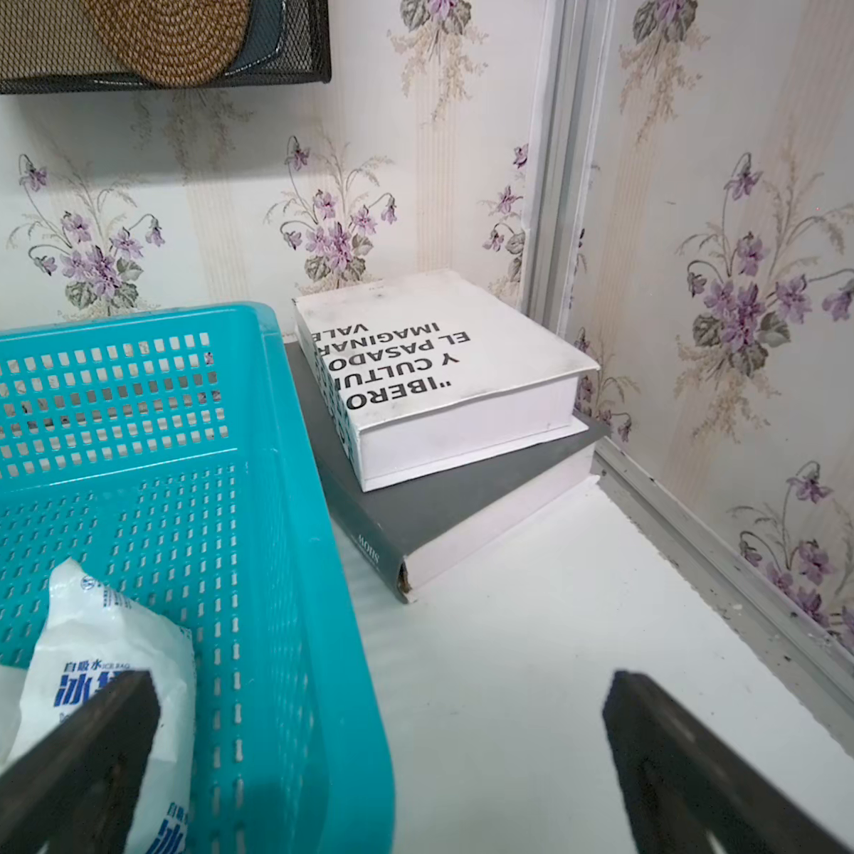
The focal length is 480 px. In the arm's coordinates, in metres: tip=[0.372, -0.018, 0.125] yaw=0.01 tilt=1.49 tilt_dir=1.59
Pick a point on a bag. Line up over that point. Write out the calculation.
Bag: at (104, 638)
Spot straight below the gripper: (380, 756)
Offset right in the image ~ -0.115 m
Offset up in the image ~ 0.070 m
Image right, in the arm's axes = (cos(yaw), sin(yaw)) = (cos(0.01), sin(0.01)) = (1.000, 0.010)
Image up, in the arm's axes = (-sin(yaw), cos(yaw)) = (-0.010, 1.000)
Move = offset right * image right + offset up * image up = -0.115 * (1.000, 0.010) + 0.070 * (-0.010, 1.000) = (-0.116, 0.069) m
Goal = tip + move = (0.372, -0.018) + (-0.116, 0.069) = (0.256, 0.051) m
Length of the move = sqrt((-0.116)**2 + 0.069**2) = 0.135 m
Lined up already (within 0.02 m)? 0.135 >= 0.02, so no
